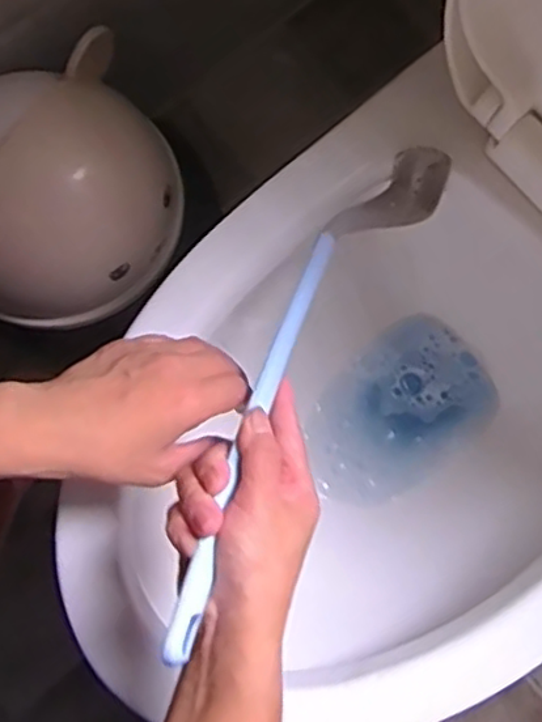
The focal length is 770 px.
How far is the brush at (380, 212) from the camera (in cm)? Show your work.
Opposite edges: (435, 147), (162, 650)
Physical span across the line of sight ≈ 34.7 cm
Span in the image = sqrt((435 - 162)^2 + (650 - 147)^2) = 572 px
Distance = focal length * physical span / span in the image = 770 * 34.7 / 572 = 46.7 cm
